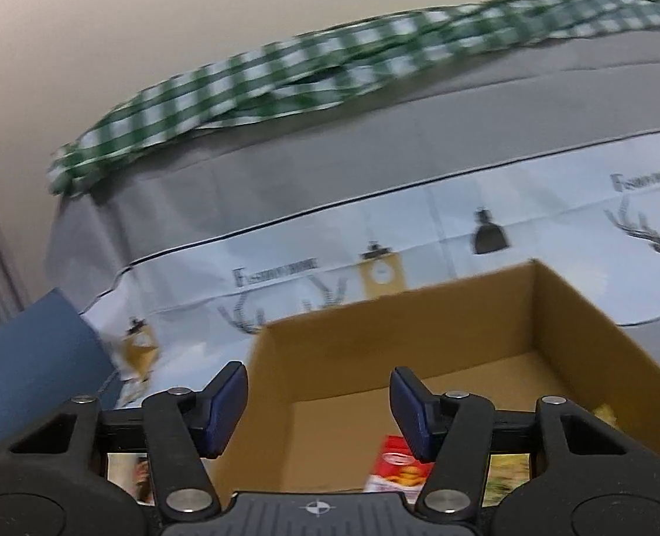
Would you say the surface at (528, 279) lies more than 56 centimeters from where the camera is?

No.

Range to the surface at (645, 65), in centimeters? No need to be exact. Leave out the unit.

56

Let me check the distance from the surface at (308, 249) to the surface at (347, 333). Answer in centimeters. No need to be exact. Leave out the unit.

25

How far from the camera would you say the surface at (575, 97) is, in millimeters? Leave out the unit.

581

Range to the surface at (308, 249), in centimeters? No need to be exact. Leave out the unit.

65

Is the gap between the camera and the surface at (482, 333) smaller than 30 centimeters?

No.

